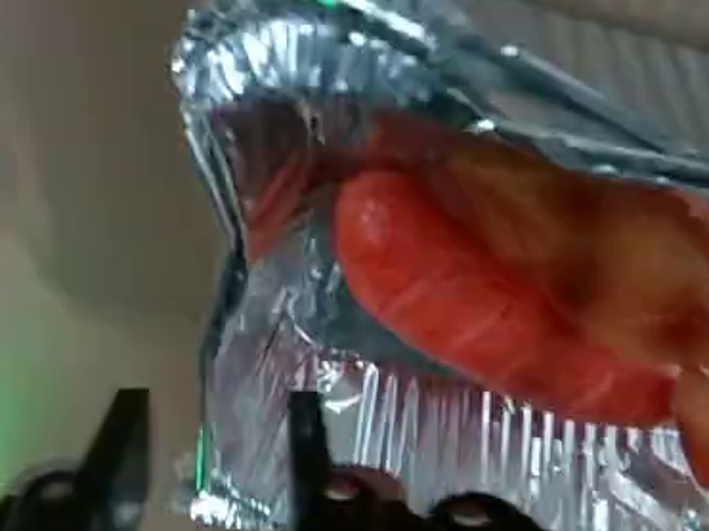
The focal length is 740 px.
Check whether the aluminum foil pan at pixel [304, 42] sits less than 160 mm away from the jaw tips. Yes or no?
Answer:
Yes.
